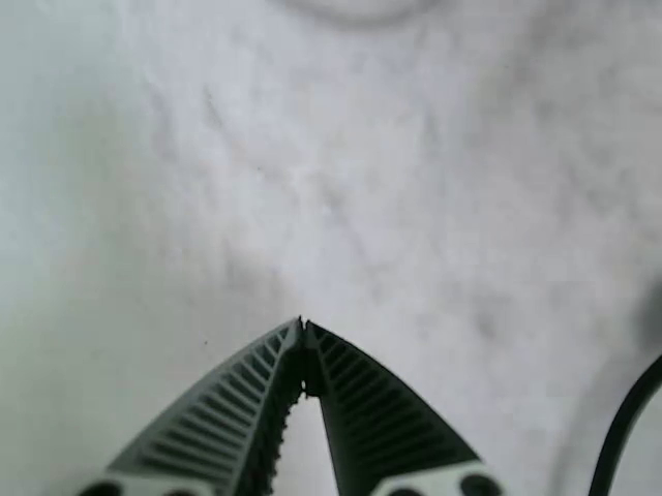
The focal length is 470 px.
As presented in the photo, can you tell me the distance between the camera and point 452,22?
149 mm

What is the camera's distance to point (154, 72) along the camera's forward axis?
170mm

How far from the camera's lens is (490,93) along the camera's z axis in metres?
0.15

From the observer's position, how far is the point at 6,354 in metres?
0.18

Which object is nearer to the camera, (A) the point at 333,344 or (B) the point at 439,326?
(A) the point at 333,344

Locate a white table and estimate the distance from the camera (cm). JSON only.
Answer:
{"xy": [362, 156], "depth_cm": 15.5}

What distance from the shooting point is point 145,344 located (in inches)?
6.68

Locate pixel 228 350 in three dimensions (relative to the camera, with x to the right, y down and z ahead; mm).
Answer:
(-36, 36, 163)

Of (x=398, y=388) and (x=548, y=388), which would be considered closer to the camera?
(x=398, y=388)

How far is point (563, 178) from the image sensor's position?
14.2 centimetres

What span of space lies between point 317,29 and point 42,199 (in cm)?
12.1

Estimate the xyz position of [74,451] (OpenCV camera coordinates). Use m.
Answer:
(-0.096, 0.076, 0.175)

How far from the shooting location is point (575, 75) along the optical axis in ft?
0.47

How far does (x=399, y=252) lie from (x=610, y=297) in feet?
0.21

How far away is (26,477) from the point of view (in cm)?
17.9

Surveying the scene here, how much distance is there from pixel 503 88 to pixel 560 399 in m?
0.10

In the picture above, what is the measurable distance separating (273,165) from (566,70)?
0.10 metres

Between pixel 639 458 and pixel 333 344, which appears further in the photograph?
pixel 639 458
